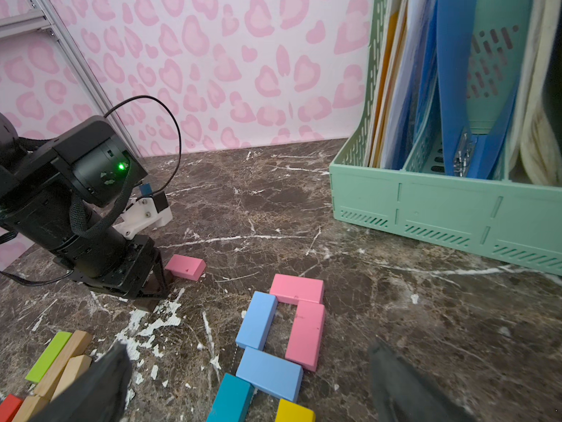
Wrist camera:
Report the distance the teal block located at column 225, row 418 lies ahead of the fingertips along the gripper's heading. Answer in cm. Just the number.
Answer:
6.0
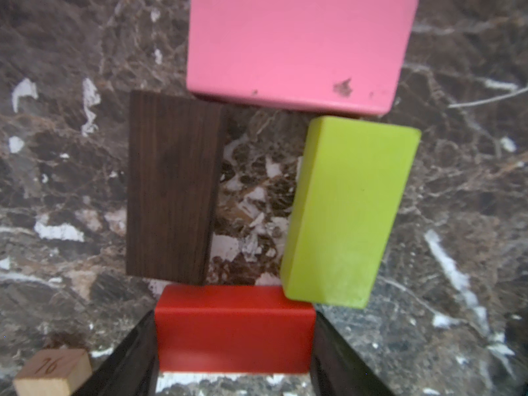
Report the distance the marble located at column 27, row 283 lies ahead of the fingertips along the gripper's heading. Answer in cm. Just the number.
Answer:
1.1
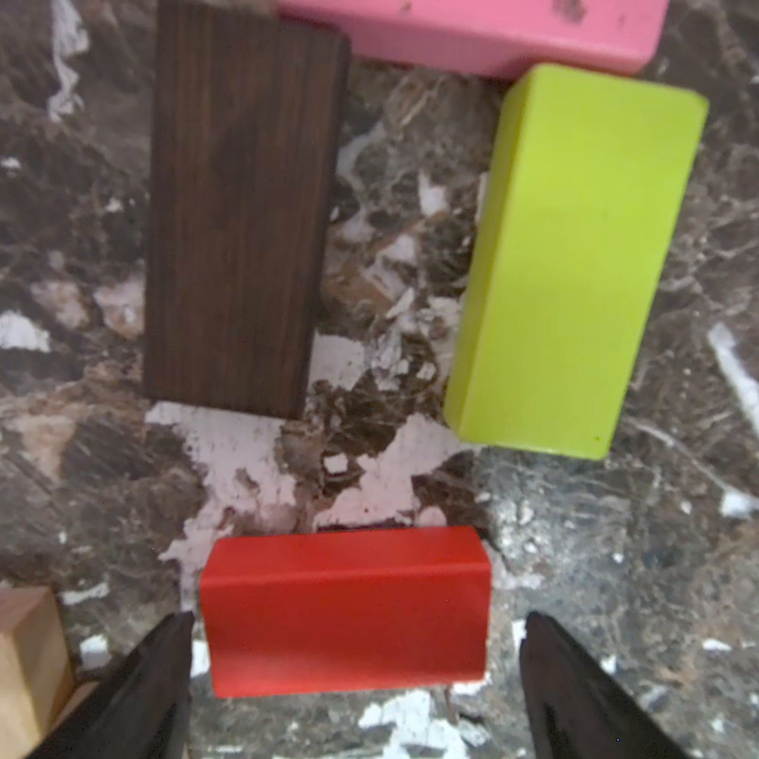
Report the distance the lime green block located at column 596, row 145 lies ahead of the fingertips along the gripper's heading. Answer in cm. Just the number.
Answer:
1.9
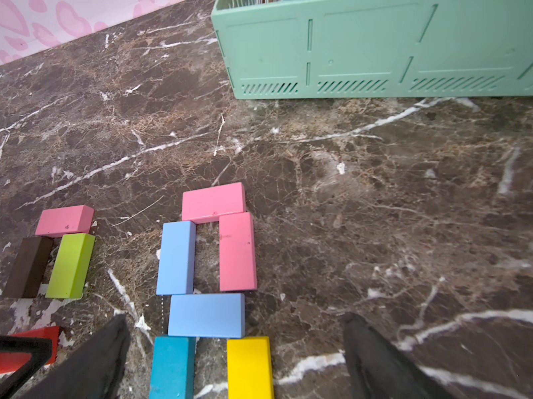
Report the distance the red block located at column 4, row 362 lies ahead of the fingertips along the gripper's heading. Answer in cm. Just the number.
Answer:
5.9
